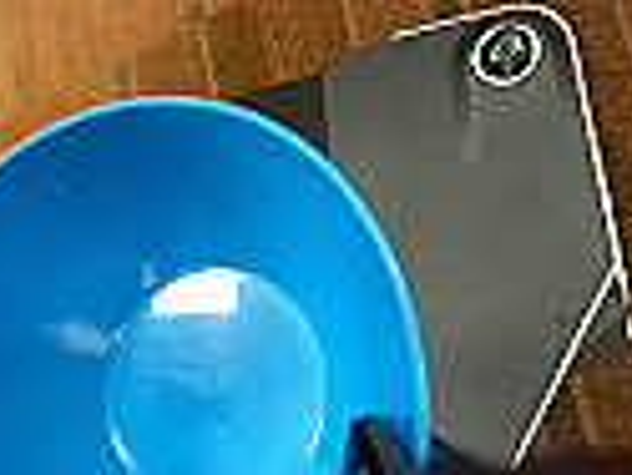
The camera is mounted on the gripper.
From the camera's point of view, is the spot at pixel (275, 209) or the bright blue bowl at pixel (149, 315) farther away? Tell me briefly.
The bright blue bowl at pixel (149, 315).
Determine whether the spot at pixel (457, 53) is located at a distance greater than 7.3 inches from the camera.
yes
Report the depth value at the spot at pixel (295, 406). Use inches. Tell me briefly.
6.5 inches from the camera.
What distance separates the spot at pixel (467, 295) from the camera, in inches? Answer in a sentence.
That's 14.8 inches.
